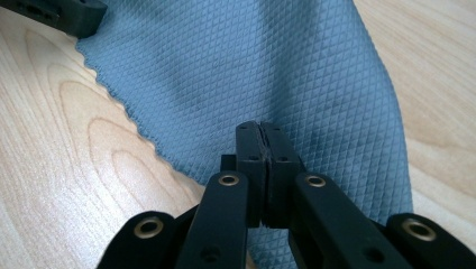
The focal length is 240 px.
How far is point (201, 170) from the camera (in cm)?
9.6
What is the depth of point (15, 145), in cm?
11.1
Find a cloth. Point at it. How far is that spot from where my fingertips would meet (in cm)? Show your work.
Where the fingertips would meet: pixel (256, 153), depth ≈ 11.2 cm
Cloth: pixel (209, 64), depth ≈ 10.7 cm
Forward = object depth − fingertip depth = 10.7 − 11.2 = -0.5 cm
Right of the fingertips ≈ -2.1 cm
Down from the fingertips ≈ -3.9 cm
Distance = √(forward² + right² + down²) = √((-0.5)² + (-2.1)² + (-3.9)²) = 4.5 cm
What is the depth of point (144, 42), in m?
0.12
